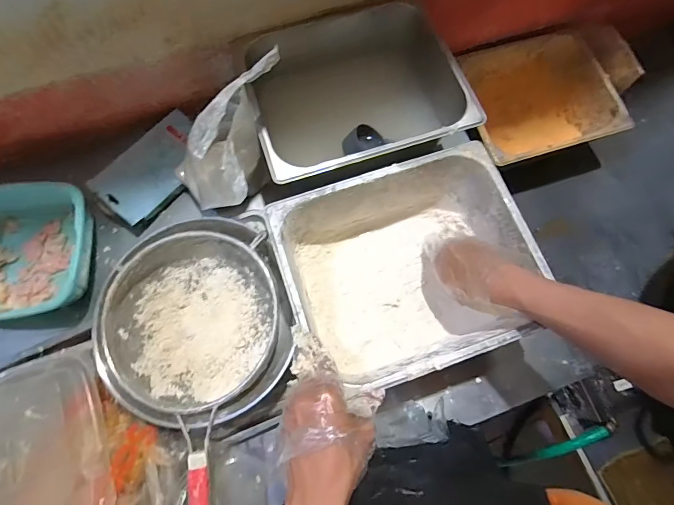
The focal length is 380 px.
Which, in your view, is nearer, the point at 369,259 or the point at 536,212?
the point at 369,259

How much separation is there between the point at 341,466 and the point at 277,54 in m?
0.46

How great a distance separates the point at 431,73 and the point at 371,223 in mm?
284

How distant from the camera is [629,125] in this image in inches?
31.24

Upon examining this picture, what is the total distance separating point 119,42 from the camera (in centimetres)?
52.8

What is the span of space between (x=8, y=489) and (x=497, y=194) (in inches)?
27.79

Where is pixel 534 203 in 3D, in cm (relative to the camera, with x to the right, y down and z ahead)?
(46.0, -11.8, 90.3)

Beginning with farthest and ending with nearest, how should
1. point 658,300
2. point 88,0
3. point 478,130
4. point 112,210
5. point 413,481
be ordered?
1. point 658,300
2. point 478,130
3. point 112,210
4. point 88,0
5. point 413,481

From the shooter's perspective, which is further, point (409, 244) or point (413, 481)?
point (409, 244)

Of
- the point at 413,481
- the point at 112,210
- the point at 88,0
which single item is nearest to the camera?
the point at 413,481

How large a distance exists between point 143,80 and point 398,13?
0.43 meters

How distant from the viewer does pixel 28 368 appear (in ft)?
1.65

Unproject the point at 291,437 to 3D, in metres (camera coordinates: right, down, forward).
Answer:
(-0.045, 0.180, 0.387)

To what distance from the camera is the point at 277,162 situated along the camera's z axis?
0.53 m

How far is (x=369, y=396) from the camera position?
0.45m

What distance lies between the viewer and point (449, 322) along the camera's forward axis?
598 millimetres

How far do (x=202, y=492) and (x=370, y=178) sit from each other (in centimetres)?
43.0

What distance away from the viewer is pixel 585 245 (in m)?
0.88

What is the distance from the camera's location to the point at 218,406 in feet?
1.61

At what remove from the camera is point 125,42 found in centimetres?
53.1

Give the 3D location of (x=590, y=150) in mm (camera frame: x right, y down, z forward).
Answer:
(621, -253, 942)

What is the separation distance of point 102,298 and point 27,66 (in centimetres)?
34.0

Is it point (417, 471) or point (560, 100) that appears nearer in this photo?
point (417, 471)
